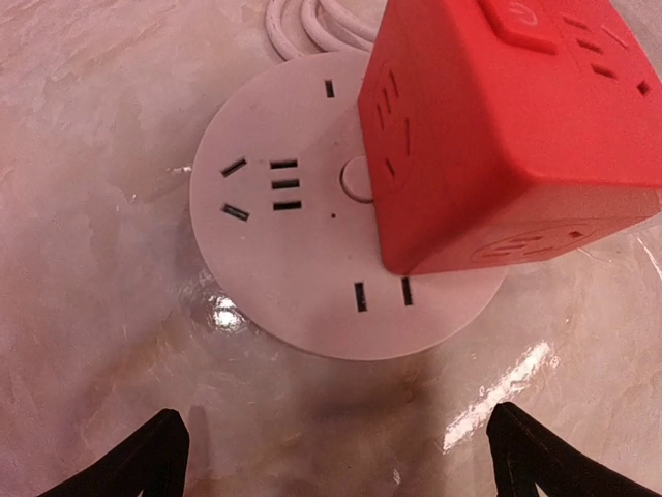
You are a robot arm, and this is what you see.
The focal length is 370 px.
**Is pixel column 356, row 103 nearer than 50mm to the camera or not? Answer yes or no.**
No

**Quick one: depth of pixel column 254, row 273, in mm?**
93mm

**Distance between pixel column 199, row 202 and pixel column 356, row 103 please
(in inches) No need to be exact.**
2in

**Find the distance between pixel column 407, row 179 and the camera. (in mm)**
73mm

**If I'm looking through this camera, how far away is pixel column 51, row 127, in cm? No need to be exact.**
13cm

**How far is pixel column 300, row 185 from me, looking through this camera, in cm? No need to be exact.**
10cm

